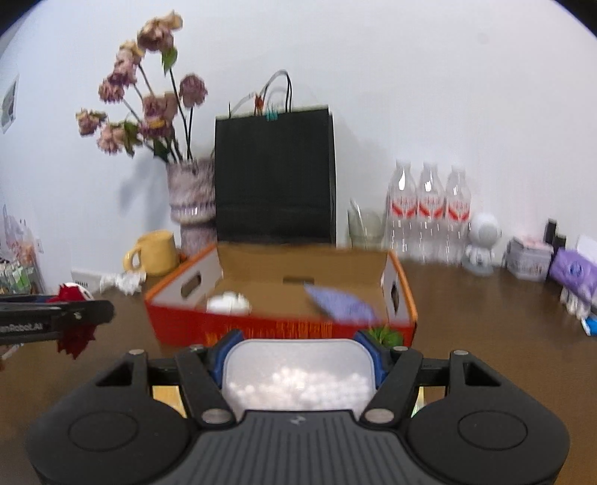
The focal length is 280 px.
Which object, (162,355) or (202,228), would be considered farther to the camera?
(202,228)

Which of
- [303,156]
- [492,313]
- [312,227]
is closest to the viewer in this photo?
[492,313]

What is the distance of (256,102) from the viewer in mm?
513

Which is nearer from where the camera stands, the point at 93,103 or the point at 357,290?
the point at 357,290

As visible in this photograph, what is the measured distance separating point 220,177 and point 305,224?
21.1 cm

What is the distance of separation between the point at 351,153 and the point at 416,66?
0.888 ft

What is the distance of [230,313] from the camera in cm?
29.1

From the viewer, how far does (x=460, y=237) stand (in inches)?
21.42

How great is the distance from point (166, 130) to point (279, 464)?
0.60m

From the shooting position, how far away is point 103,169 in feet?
2.49

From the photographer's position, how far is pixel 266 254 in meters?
0.50

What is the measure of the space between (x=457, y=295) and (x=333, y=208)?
0.970ft

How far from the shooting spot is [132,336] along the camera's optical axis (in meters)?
0.36

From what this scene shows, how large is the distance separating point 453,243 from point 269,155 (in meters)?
0.44

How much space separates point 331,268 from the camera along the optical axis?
1.616ft

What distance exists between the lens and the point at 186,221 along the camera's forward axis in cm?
59.9

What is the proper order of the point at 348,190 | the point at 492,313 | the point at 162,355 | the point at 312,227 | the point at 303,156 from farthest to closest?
the point at 348,190 → the point at 312,227 → the point at 303,156 → the point at 492,313 → the point at 162,355

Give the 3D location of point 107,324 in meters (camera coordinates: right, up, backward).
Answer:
(-0.325, -0.095, -0.383)

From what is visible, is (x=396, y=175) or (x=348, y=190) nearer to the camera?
(x=396, y=175)

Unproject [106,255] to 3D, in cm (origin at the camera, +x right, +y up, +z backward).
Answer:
(-75.9, 5.3, -89.8)

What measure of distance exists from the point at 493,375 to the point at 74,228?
1353mm

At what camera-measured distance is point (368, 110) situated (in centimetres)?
52.8

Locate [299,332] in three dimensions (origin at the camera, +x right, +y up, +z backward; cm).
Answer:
(0.0, -6.7, -28.5)
